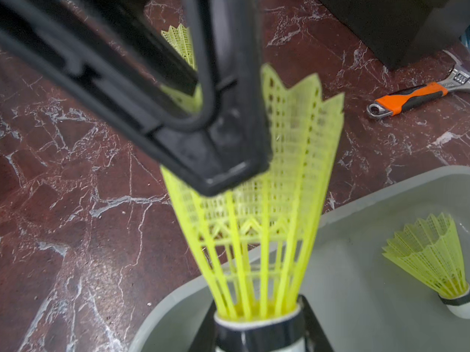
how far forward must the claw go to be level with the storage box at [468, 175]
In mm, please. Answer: 140 millimeters more.
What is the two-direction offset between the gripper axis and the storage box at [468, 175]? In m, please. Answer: To center the storage box at [468, 175] on the tool axis, the gripper moves 0.190 meters right and 0.023 meters down.
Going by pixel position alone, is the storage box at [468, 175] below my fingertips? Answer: No.
